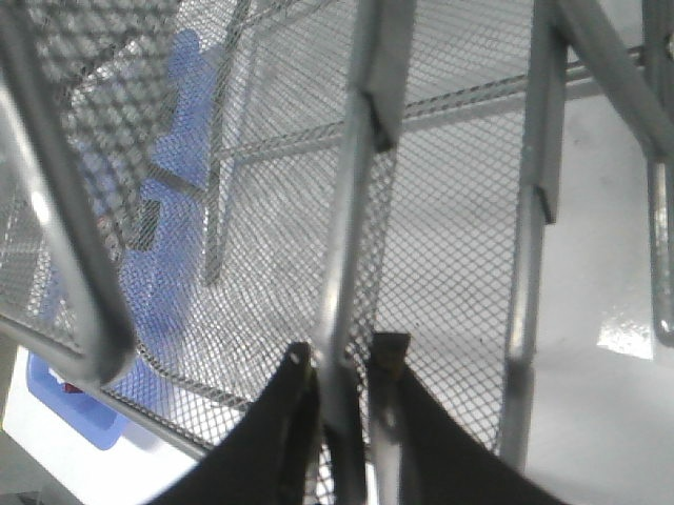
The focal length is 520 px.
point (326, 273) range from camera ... 8.5 cm
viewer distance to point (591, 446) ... 17.4 cm
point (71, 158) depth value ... 6.4 cm
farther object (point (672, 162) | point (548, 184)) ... point (672, 162)
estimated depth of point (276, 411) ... 8.4 cm
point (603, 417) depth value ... 17.3 cm
